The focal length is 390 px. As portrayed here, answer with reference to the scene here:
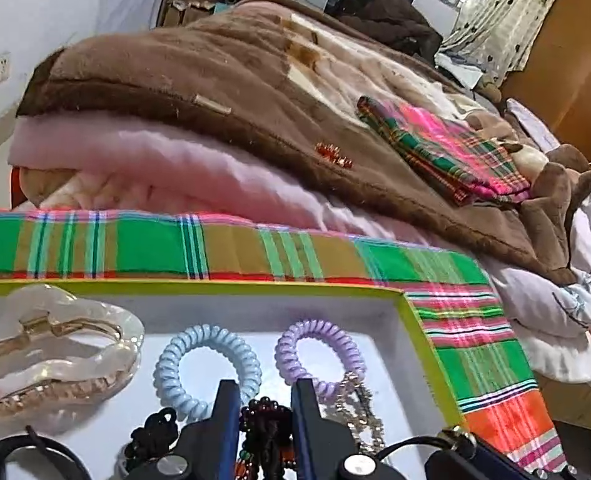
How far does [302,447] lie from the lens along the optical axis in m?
0.082

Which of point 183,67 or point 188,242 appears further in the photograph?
point 183,67

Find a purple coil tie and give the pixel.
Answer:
(318,353)

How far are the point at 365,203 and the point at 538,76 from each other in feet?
7.392

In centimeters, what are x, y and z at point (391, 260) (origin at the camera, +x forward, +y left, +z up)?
(32.5, -8.3, -1.6)

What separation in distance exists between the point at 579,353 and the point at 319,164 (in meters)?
0.627

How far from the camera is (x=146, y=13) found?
1697mm

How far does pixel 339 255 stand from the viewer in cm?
29.9

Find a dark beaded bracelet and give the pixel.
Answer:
(263, 456)

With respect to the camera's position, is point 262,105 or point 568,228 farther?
point 568,228

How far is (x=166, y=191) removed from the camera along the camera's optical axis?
1.250 feet

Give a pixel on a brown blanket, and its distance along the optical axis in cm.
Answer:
(269, 94), 48.1 cm

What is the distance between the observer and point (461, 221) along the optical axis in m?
0.524

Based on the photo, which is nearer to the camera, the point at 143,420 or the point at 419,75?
the point at 143,420

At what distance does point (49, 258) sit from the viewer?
197mm

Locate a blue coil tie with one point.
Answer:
[207, 362]

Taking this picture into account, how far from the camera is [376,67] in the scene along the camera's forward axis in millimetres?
979

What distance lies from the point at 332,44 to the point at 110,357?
1.005 metres

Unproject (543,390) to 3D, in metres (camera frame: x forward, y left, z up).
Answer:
(0.584, -0.483, -0.264)

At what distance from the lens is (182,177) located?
1.207 ft

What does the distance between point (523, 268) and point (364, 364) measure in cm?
44.1
